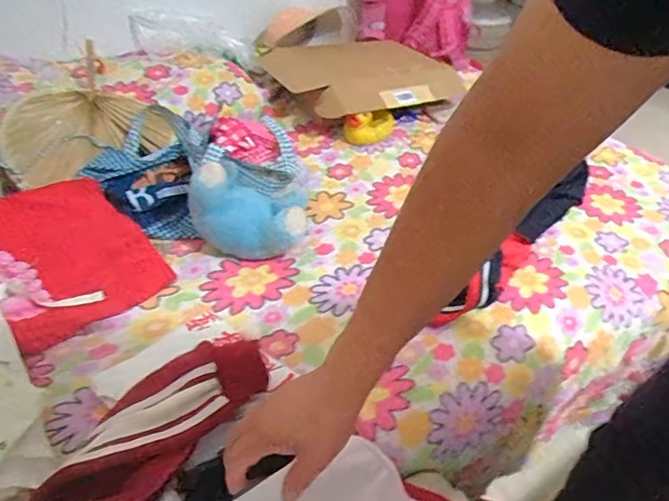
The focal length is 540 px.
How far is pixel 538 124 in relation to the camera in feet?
0.982

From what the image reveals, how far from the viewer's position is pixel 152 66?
1.158 meters

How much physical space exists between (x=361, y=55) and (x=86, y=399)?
3.847 feet

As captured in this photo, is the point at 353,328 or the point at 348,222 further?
the point at 348,222

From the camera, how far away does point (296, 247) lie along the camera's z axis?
0.898 metres

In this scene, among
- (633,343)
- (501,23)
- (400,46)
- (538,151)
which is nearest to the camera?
(538,151)

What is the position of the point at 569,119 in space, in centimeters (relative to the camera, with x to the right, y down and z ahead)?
(12.8, -7.2, 29.5)

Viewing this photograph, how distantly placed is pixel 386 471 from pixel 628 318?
508 mm

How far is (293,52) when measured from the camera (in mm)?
1383

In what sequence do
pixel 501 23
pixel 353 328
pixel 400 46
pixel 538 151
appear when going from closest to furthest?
pixel 538 151 → pixel 353 328 → pixel 400 46 → pixel 501 23

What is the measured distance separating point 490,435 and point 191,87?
888 millimetres

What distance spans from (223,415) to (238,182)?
433mm

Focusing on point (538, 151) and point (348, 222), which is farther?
point (348, 222)

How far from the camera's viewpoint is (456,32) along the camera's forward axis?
1.537 m

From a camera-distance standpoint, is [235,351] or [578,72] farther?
[235,351]

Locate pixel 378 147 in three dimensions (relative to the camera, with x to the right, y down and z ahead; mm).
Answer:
(98, -231, 1196)

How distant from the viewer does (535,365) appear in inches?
29.57

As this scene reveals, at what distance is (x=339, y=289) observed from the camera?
2.745 feet

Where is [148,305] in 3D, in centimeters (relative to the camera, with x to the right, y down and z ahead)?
(-27.2, 8.0, 77.8)

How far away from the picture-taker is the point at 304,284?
84.2 cm

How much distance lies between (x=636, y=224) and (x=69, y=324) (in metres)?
0.996

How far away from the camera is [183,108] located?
1.106 m

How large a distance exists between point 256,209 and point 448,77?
68.2cm
